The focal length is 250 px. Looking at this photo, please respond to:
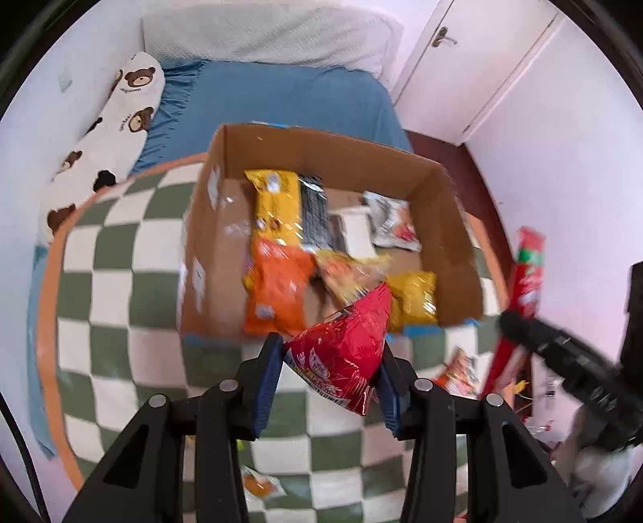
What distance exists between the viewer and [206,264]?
0.850 ft

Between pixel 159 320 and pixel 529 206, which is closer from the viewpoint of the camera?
pixel 159 320

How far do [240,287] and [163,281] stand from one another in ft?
0.325

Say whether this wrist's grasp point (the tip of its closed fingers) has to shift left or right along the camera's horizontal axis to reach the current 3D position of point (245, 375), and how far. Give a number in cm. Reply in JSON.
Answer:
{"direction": "left", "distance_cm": 2.8}

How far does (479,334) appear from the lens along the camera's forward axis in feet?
1.231

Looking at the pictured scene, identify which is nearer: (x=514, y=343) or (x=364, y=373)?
(x=364, y=373)

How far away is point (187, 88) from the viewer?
81.8 cm

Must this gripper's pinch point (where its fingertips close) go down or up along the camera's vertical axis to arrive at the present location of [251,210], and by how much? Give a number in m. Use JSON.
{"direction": "up", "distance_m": 0.118}

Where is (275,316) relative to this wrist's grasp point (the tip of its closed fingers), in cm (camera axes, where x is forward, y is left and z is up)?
(13.3, 5.1, -1.4)

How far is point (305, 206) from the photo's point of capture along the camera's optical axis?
309mm

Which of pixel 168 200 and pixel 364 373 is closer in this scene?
pixel 364 373

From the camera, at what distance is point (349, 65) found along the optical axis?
1092mm

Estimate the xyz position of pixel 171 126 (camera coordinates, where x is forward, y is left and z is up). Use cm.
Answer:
(74.5, 61.5, 59.1)

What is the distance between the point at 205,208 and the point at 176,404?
0.228m

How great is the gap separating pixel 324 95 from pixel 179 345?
1178 mm

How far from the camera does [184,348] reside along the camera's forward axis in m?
0.246

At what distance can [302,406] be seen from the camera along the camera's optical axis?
273mm

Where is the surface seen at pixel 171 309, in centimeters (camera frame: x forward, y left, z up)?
(25.1, 17.7, -4.5)

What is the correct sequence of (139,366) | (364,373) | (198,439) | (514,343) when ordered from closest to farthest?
(198,439) < (364,373) < (514,343) < (139,366)

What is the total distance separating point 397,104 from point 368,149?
1.692 m

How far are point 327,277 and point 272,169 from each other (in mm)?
168

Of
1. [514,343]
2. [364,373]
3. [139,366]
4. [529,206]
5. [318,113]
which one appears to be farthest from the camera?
[529,206]

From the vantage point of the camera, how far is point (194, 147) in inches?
29.13

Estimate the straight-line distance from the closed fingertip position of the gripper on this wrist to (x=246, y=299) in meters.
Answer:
0.175

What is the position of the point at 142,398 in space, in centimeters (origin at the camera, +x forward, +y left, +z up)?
(21.3, 21.8, -15.3)

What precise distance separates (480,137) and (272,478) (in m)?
2.486

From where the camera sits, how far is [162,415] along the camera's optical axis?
0.056m
